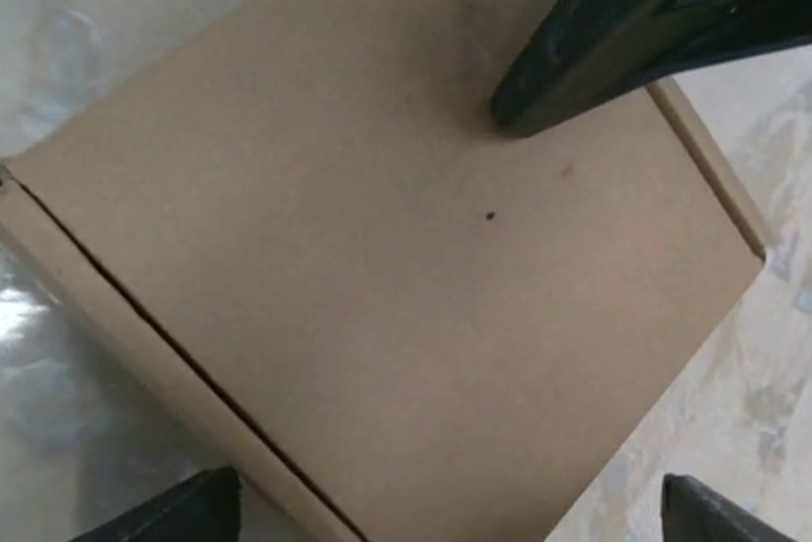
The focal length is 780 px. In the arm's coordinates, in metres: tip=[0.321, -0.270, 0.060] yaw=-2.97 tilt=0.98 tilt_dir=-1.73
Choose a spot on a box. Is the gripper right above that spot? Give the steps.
Box: at (419, 315)
Going straight down, the gripper lands at: (447, 491)
Error right in the image ≈ -0.012 m
Error up in the image ≈ 0.030 m
Image right, in the arm's axes = (cos(yaw), sin(yaw)) = (cos(-2.97), sin(-2.97)) = (-0.985, -0.171)
Image up, in the arm's axes = (-sin(yaw), cos(yaw)) = (0.171, -0.985)
Move = error right × image right + error up × image up = -0.012 × (-0.985, -0.171) + 0.030 × (0.171, -0.985) = (0.017, -0.027) m
Target = tip + move = (0.321, -0.270) + (0.017, -0.027) = (0.338, -0.297) m
Length of the move = √(0.017² + (-0.027)²) = 0.032 m
Lined up (within 0.02 m)? 0.032 ≥ 0.02, so no
